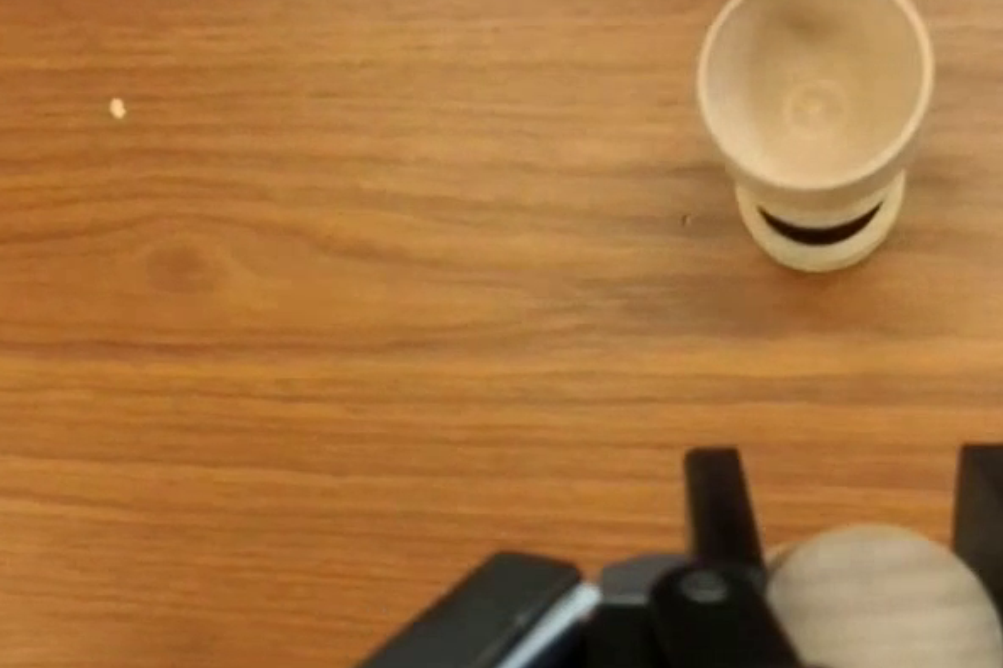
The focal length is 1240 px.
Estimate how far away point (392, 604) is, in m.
0.325
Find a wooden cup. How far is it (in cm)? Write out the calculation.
Pixel: (819, 58)
Endpoints: (698, 82), (916, 141)
Size in the image = √((916 − 698)² + (141 − 82)²) = 226 px
Real size ≈ 4.5 cm
Depth = focal length × real size ÷ size in the image = 1240 × 4.5 ÷ 226 = 24.7 cm
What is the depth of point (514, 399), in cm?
32.3
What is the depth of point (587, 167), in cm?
32.4
